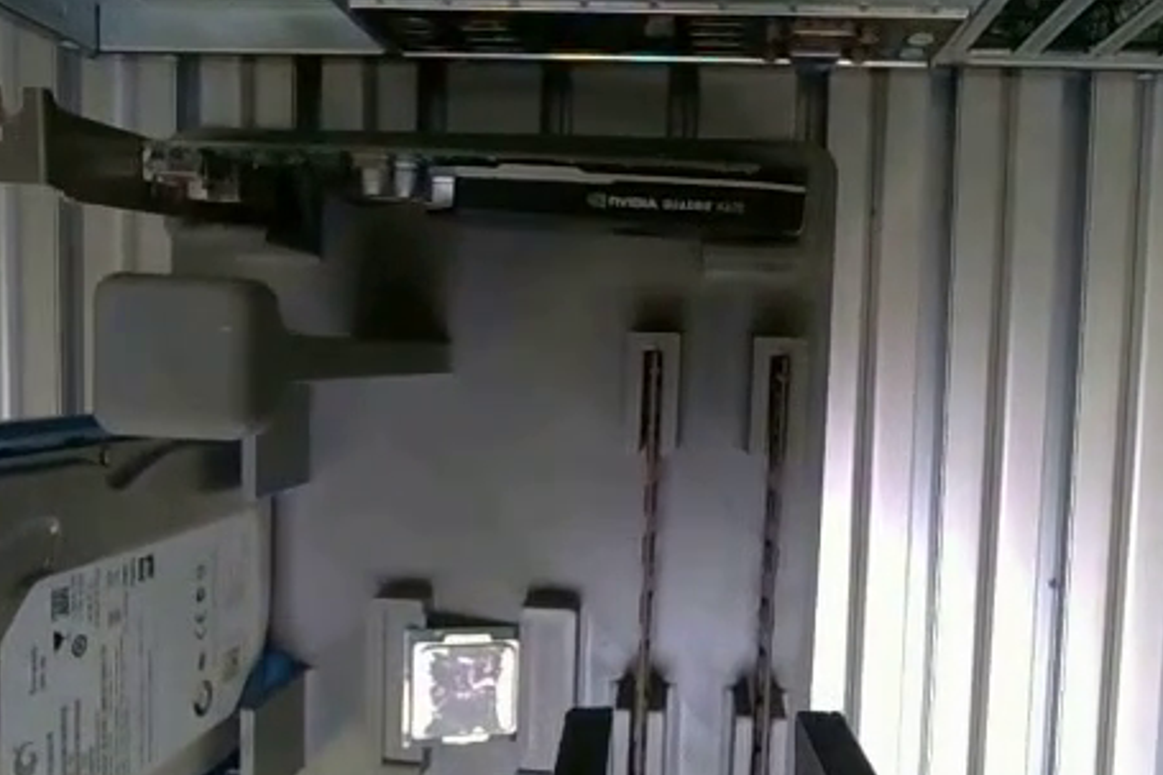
**Question:** To wedge a folded napkin into the gap between the hard drive and the processor chip seen at (463, 686), which side of the processor chip seen at (463, 686) should it go against, from the camera's view: right or left?
**Answer:** Left

**Question:** To slide the hard drive toward the centre of the photo, which side of it should you push on, right or left?
**Answer:** Left

